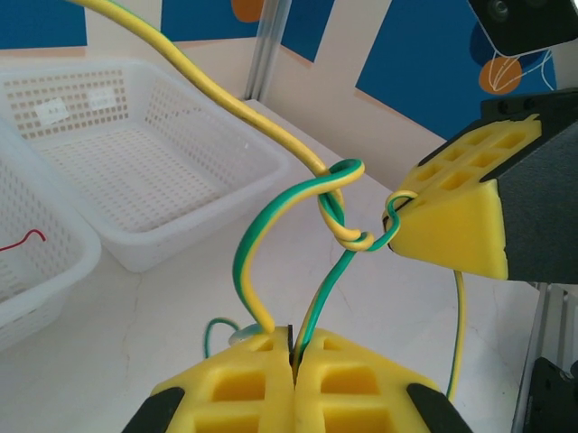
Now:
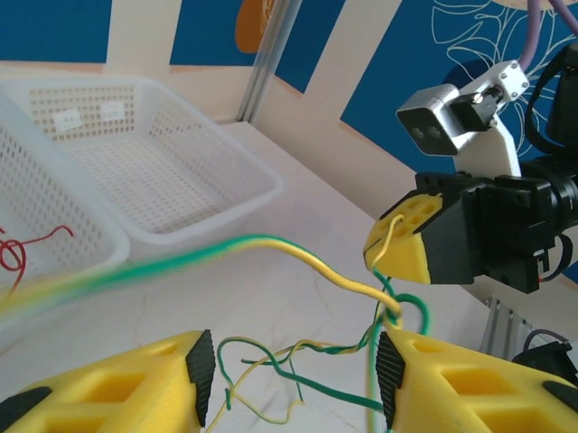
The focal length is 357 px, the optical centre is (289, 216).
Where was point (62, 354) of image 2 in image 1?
[40, 374]
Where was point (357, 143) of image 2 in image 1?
[376, 113]
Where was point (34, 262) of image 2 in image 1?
[13, 269]
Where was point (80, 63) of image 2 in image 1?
[58, 47]
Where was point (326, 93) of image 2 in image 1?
[338, 59]
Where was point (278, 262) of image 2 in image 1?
[289, 252]
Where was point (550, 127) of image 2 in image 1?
moved
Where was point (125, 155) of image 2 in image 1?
[119, 145]
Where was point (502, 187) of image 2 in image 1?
moved
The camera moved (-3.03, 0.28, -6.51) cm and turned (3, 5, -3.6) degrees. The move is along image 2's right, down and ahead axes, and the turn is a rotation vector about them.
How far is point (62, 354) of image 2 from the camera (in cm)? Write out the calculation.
In image 1: (40, 374)
Lens distortion: small
With the camera's turn undone = (40, 374) rotated by (-3, -5, 3.6) degrees = (-28, 391)
Disparity in x = -28 - 62 = -90 px
Pixels from centre = -28 - 289 = -317 px
Depth = (focal length × move right - pixels from centre × move ahead) / disparity = (357 × (-3.03) - (-317) × (-6.51)) / (-90) = (-1081.71 - 2063.67) / (-90) = -3145.38 / (-90) = 34.9 cm
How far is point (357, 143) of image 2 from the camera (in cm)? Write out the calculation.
In image 1: (376, 113)
Lens distortion: small
With the camera's turn undone = (376, 113) rotated by (-3, -5, 3.6) degrees = (348, 139)
Disparity in x = 348 - 357 = -9 px, too small to triangulate
Depth by eye ≈ 80.9 cm
